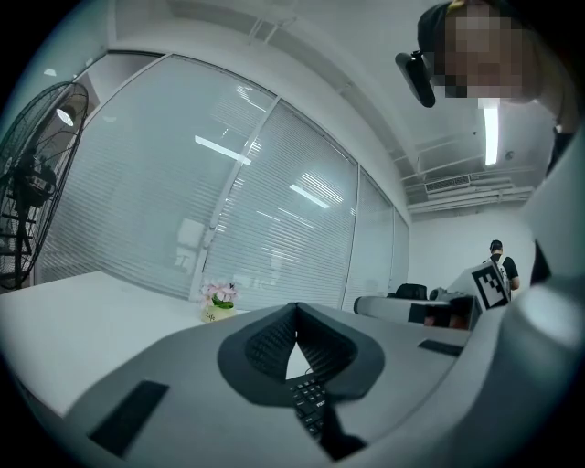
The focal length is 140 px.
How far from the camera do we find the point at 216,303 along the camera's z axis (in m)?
0.39

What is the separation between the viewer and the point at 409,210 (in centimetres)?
226.8

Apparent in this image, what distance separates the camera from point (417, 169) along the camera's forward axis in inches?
79.04

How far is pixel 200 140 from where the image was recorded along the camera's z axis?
567 millimetres

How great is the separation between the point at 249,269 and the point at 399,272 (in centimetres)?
228.1

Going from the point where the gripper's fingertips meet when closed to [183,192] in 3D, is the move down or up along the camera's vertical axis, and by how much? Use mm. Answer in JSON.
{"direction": "up", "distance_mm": 250}

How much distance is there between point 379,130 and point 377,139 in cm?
15.8

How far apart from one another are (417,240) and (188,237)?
3291mm

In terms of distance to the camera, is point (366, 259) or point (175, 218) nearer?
point (175, 218)

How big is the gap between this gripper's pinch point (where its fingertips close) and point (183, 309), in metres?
0.59

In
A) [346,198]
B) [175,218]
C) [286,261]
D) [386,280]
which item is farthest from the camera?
[386,280]

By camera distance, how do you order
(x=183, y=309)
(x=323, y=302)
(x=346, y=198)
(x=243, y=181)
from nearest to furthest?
(x=183, y=309)
(x=243, y=181)
(x=323, y=302)
(x=346, y=198)

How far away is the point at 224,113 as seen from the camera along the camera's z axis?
24.98 inches

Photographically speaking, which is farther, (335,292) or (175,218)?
(335,292)

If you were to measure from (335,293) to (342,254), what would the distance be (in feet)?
1.07

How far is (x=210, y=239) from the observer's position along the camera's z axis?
59.0 centimetres

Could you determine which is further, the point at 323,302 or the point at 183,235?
the point at 323,302

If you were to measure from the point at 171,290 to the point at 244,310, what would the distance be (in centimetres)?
36.7

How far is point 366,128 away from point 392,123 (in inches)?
17.37

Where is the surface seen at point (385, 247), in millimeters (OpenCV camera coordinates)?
(1149, 167, 1574)

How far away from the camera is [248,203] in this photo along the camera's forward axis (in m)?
0.71

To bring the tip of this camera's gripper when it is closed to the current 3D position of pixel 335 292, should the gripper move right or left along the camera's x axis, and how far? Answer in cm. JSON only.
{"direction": "right", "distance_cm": 31.9}

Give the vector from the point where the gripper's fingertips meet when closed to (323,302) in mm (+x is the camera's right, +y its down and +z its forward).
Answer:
(198, 452, 841)

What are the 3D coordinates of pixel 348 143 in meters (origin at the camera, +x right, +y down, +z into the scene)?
(0.583, -0.988, 1.291)

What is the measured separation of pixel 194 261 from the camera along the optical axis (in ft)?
1.77

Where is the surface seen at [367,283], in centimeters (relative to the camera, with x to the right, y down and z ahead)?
(75.9, 52.0, 129.9)

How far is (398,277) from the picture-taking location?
5.913 ft
